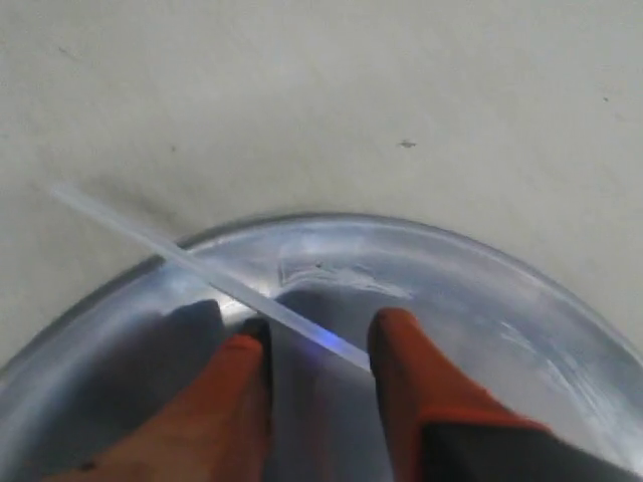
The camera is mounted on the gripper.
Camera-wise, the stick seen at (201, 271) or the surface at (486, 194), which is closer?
The stick seen at (201, 271) is closer to the camera.
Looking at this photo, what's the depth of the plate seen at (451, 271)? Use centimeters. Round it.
Depth: 18 cm.
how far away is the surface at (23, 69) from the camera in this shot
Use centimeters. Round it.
Roughly 18 cm from the viewpoint.
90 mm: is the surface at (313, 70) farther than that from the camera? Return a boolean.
True
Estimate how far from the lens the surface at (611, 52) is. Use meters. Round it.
The depth is 0.26 m.
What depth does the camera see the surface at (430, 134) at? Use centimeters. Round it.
The depth is 21 cm.
